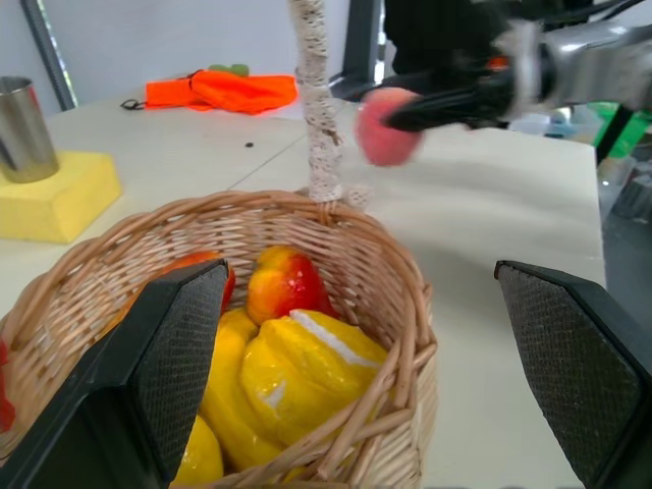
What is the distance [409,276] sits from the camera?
0.626 ft

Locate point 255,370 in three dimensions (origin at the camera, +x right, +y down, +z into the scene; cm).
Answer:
(-3.6, 6.4, 20.7)

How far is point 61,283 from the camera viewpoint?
0.209m

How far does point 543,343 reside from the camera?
0.271 feet

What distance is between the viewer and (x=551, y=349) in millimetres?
80

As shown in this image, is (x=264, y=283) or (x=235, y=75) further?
(x=235, y=75)

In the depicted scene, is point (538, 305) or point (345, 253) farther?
point (345, 253)

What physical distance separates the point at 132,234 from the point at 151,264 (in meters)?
0.022

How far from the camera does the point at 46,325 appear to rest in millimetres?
199

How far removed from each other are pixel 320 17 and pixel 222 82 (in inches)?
21.84

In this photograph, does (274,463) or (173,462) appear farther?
(274,463)

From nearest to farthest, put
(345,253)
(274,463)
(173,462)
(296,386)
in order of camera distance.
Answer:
(173,462) → (274,463) → (296,386) → (345,253)

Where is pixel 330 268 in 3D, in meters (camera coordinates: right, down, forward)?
(0.003, 0.015, 0.264)

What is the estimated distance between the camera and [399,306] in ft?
0.669

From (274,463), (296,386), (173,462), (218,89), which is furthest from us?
(218,89)

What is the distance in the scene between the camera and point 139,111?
692 millimetres

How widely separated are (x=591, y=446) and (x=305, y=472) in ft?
0.259

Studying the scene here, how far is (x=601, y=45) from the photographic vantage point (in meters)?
0.259

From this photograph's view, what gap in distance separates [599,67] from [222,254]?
27.9cm

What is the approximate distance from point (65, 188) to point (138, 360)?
386mm

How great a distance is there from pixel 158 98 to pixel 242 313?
0.589 meters

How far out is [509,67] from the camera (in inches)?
9.84

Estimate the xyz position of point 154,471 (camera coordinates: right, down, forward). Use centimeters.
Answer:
(-2.9, 3.8, 6.7)
